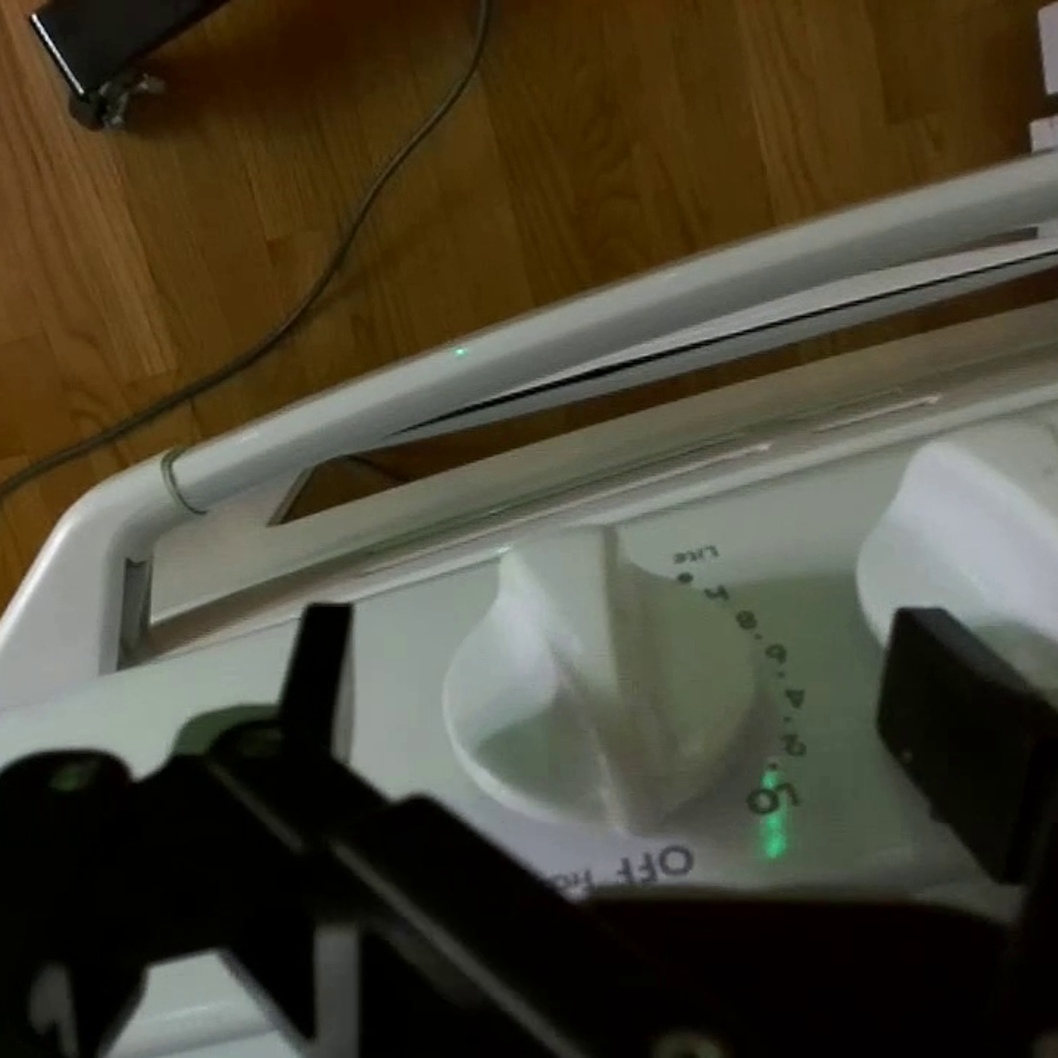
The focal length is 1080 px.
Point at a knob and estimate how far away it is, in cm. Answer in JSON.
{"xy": [600, 678], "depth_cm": 15.6}
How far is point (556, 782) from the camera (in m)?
0.16
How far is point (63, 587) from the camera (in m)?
0.27
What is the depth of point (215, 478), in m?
0.27
